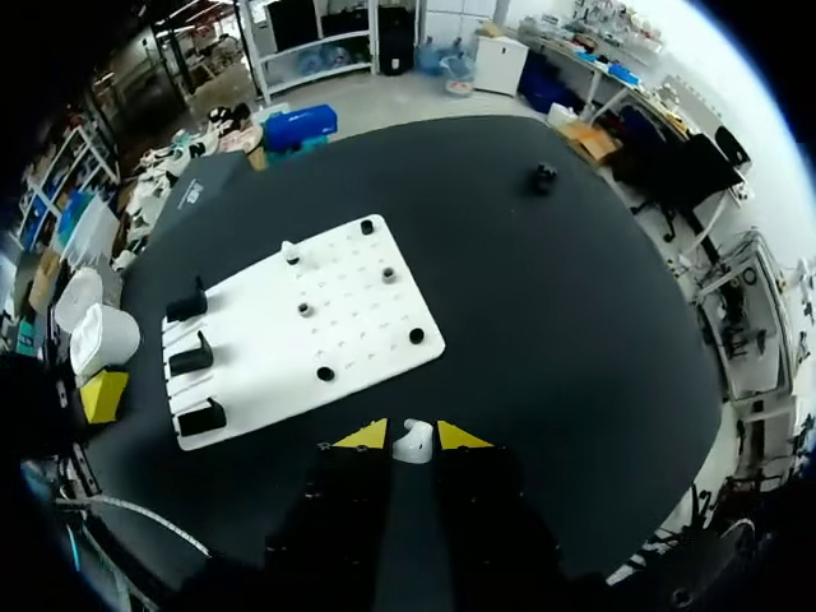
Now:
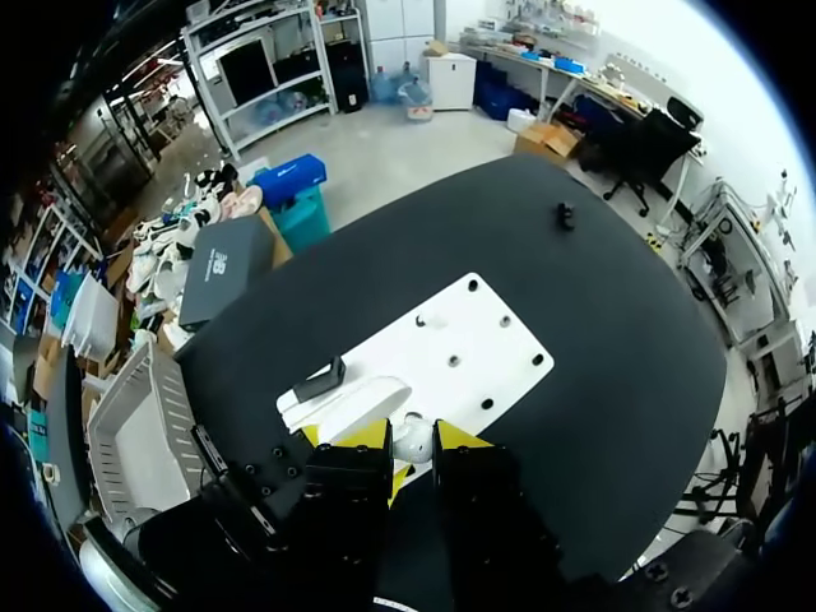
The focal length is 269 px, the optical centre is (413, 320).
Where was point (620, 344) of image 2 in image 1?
[569, 356]
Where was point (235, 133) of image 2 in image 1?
[272, 77]
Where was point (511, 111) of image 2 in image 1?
[554, 105]
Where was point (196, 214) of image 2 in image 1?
[191, 146]
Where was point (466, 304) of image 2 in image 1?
[352, 247]
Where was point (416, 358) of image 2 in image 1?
[271, 299]
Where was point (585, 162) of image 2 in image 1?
[620, 173]
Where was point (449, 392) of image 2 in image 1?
[285, 346]
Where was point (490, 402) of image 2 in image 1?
[329, 373]
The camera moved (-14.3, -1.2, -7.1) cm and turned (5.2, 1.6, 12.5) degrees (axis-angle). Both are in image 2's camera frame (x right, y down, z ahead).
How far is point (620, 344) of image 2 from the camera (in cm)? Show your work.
Match in image 1: (569, 356)
Lens distortion: too large to triangulate
Estimated depth ≈ 29.9 cm
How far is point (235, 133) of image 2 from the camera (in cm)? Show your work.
Match in image 1: (272, 77)
Lens distortion: too large to triangulate
Estimated depth ≈ 185.9 cm
